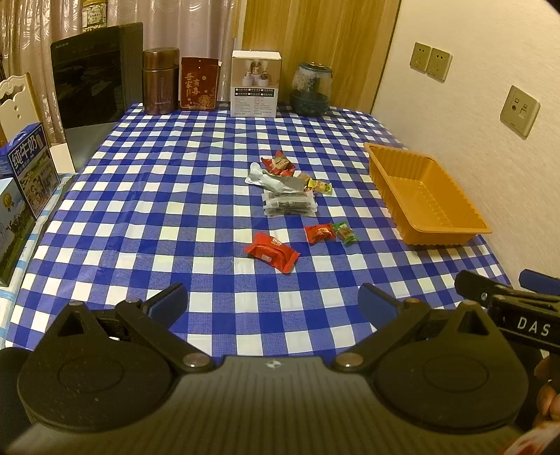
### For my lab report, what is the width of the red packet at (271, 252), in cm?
About 3.3 cm.

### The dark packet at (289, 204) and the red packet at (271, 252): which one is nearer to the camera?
The red packet.

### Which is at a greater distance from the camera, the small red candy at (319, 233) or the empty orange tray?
The empty orange tray.

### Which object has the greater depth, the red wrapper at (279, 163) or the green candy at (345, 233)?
The red wrapper.

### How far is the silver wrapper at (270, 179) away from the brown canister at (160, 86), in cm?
About 45.8 cm.

